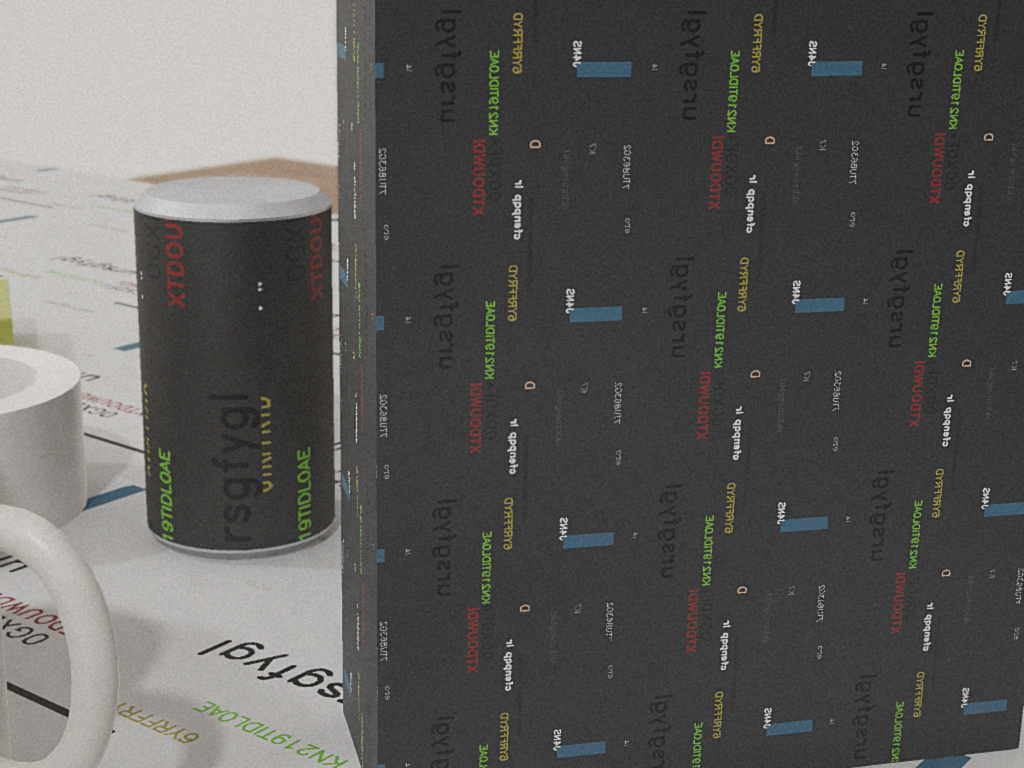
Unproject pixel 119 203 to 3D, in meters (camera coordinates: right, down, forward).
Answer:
(-0.289, -0.133, 1.226)

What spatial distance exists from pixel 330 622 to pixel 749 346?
18.7 cm

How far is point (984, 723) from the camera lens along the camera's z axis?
0.44 m

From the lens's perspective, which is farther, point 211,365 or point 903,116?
point 211,365

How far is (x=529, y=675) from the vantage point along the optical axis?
0.41 m

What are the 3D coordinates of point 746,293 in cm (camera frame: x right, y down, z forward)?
(5.5, -2.1, 39.2)

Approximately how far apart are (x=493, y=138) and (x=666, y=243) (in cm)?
4.8

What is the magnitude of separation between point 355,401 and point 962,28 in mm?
169

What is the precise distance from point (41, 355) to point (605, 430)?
314mm

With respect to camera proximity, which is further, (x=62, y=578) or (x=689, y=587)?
(x=689, y=587)

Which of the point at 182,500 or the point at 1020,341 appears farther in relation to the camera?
the point at 182,500

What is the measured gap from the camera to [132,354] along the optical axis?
2.691 feet

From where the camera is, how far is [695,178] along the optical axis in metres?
0.38

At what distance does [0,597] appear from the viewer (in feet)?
1.75

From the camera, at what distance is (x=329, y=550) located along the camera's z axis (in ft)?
1.89

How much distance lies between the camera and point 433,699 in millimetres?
401

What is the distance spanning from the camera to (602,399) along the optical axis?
1.281ft
